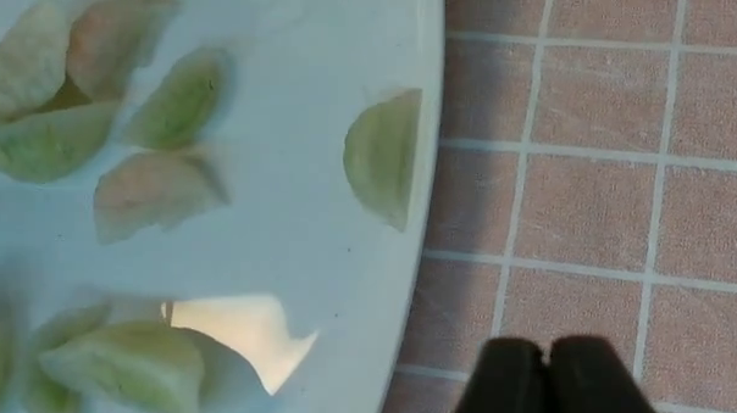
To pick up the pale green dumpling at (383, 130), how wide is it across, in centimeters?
2.3 cm, roughly.

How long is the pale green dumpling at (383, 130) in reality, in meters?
Estimated 0.040 m.

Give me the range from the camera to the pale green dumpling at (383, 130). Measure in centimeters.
The pale green dumpling at (383, 130) sits about 38.0 cm away.

